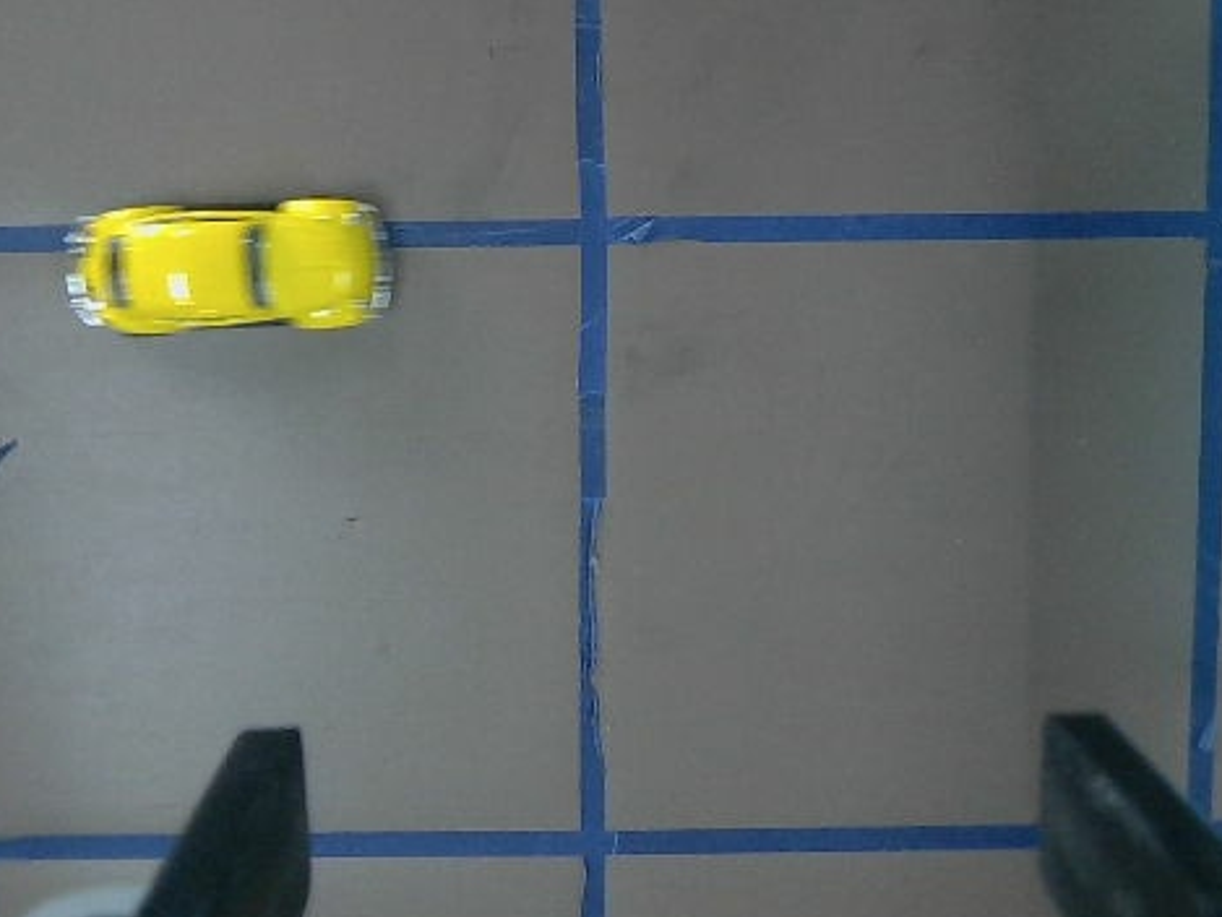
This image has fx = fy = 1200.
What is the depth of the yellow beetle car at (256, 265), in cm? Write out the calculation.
Real span ≈ 12.2 cm
Edge pixels: (71, 273), (388, 260)
Span in pixels = √((388 − 71)² + (273 − 260)²) = 317 px
Distance = focal length × real span ÷ span in pixels = 1200 × 12.2 ÷ 317 = 46.2 cm
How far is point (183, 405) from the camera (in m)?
0.46
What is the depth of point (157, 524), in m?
0.47
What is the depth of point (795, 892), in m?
0.48
